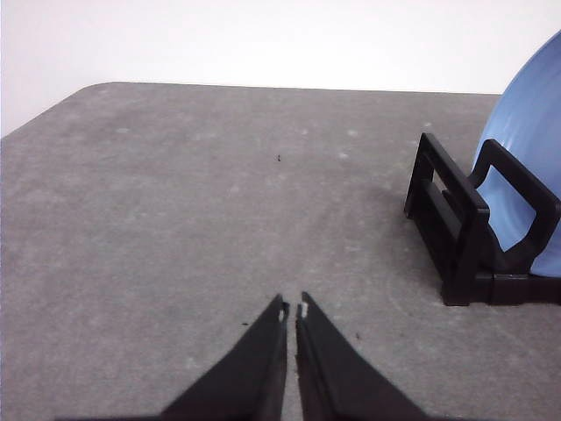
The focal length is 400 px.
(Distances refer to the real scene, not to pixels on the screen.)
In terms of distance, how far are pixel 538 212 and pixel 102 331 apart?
28.9cm

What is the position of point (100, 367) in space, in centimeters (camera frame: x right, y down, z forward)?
(-11.1, 9.2, 23.2)

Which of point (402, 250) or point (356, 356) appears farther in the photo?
point (402, 250)

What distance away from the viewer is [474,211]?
24.1 cm

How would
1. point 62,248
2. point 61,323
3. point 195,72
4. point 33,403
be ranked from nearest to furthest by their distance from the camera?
point 33,403
point 61,323
point 62,248
point 195,72

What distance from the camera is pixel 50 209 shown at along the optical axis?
14.54 inches

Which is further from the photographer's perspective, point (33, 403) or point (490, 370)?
point (490, 370)

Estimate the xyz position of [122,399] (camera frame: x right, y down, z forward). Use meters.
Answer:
(-0.091, 0.102, 0.216)

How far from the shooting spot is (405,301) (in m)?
0.280

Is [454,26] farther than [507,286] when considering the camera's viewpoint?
Yes

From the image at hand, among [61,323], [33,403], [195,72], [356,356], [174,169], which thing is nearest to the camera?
[356,356]

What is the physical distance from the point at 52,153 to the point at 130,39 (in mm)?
303

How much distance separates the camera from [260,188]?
40.9 centimetres

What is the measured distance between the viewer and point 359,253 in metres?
0.324

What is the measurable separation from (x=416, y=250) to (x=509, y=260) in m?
0.072

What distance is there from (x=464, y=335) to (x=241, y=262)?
0.164 metres

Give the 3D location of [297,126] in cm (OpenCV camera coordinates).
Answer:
(0.8, -11.6, 55.4)

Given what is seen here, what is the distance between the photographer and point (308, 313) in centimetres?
11.3

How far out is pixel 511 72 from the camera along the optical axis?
67.5cm

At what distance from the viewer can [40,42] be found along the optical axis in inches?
26.77

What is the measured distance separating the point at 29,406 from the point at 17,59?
0.696m

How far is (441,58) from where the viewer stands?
0.668 meters

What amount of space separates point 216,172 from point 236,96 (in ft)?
0.883
